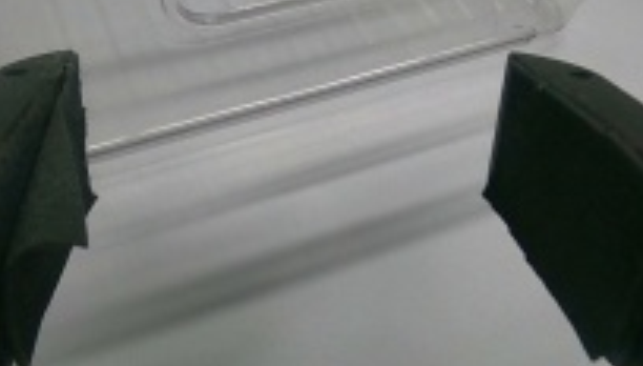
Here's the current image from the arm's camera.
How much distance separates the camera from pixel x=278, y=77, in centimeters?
About 17.2cm from the camera.
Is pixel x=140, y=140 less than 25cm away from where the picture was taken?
Yes.
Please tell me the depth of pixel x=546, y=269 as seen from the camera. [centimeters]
Approximately 10.4cm.
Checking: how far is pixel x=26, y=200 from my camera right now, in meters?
About 0.084m.
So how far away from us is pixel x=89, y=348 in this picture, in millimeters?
Its depth is about 133mm.
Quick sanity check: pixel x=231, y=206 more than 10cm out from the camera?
Yes.
